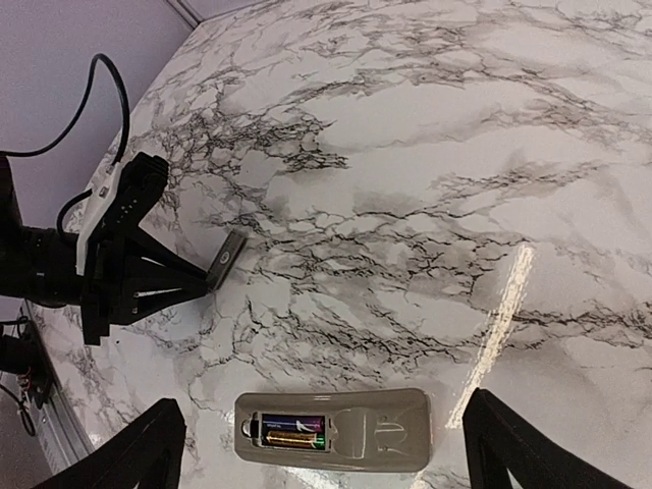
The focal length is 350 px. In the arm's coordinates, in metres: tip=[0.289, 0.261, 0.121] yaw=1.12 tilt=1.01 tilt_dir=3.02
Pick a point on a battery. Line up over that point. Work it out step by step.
Battery: pixel (277, 438)
Spot straight below the gripper: (404, 408)
Gap right in the image ≈ -0.081 m
Gap up in the image ≈ -0.018 m
Image right, in the arm's axes = (cos(yaw), sin(yaw)) = (cos(1.12), sin(1.12)) = (0.436, 0.900)
Image up, in the arm's axes = (-sin(yaw), cos(yaw)) = (-0.900, 0.436)
Move = gap right · image right + gap up · image up = -0.081 · (0.436, 0.900) + (-0.018) · (-0.900, 0.436) = (-0.019, -0.081) m
New position = tip + move = (0.289, 0.261) + (-0.019, -0.081) = (0.270, 0.180) m
Distance to move = √((-0.019)² + (-0.081)²) = 0.083 m
Lined up before moving (within 0.02 m)? 0.083 ≥ 0.02, so no
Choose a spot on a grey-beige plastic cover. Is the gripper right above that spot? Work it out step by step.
Grey-beige plastic cover: pixel (379, 428)
Spot straight below the gripper: (404, 408)
Gap right in the image ≈ -0.014 m
Gap up in the image ≈ -0.010 m
Image right, in the arm's axes = (cos(yaw), sin(yaw)) = (cos(1.12), sin(1.12)) = (0.436, 0.900)
Image up, in the arm's axes = (-sin(yaw), cos(yaw)) = (-0.900, 0.436)
Move = gap right · image right + gap up · image up = -0.014 · (0.436, 0.900) + (-0.010) · (-0.900, 0.436) = (0.003, -0.017) m
New position = tip + move = (0.289, 0.261) + (0.003, -0.017) = (0.292, 0.244) m
Distance to move = √(0.003² + (-0.017)²) = 0.017 m
Lined up (within 0.02 m)? 0.017 < 0.02, so yes
